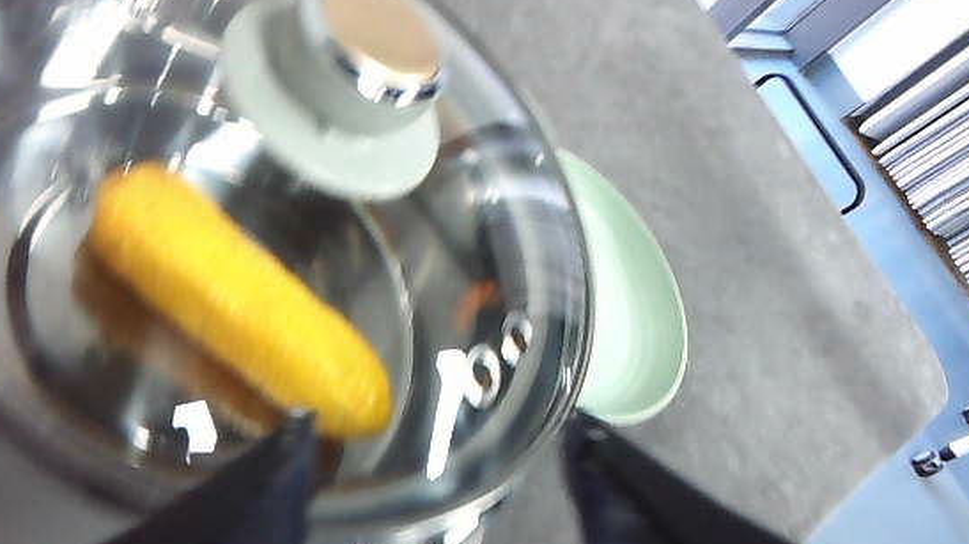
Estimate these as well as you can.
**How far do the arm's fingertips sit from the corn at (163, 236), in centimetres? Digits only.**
18.8

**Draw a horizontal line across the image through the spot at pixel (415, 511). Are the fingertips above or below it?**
above

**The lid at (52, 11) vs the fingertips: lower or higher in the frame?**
higher

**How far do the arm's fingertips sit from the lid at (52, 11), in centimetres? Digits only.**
22.5

